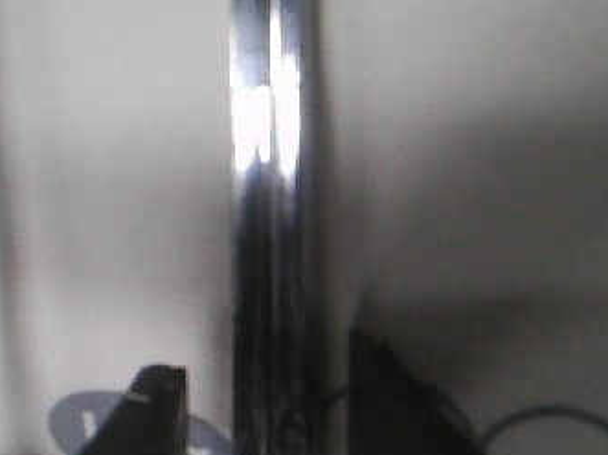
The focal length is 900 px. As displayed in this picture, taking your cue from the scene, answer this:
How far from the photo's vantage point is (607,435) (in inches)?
4.77

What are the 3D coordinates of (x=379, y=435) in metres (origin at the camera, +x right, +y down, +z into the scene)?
(0.008, 0.022, 0.098)

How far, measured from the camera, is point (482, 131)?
0.112m

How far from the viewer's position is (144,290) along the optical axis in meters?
0.134

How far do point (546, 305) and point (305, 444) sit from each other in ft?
0.129

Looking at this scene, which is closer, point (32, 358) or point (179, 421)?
point (179, 421)

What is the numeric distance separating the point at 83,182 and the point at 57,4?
0.026 metres

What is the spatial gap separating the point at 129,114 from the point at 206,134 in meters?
0.012

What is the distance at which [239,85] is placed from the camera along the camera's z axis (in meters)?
0.118

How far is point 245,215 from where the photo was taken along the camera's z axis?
123 millimetres

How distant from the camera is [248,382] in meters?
0.130

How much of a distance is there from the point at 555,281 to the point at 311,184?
3.3cm

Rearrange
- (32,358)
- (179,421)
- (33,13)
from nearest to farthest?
(179,421)
(33,13)
(32,358)

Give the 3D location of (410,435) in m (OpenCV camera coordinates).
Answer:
(0.011, 0.021, 0.093)

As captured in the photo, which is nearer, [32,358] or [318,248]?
[318,248]

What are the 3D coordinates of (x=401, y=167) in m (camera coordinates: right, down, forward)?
(0.012, -0.008, 0.117)

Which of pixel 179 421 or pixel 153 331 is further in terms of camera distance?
pixel 153 331

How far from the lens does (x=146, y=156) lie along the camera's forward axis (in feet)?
0.414

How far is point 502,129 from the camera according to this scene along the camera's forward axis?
112 millimetres

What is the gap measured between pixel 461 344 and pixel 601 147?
0.032 meters

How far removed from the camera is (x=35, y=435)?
0.489ft

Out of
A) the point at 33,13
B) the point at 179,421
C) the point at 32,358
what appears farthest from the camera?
the point at 32,358
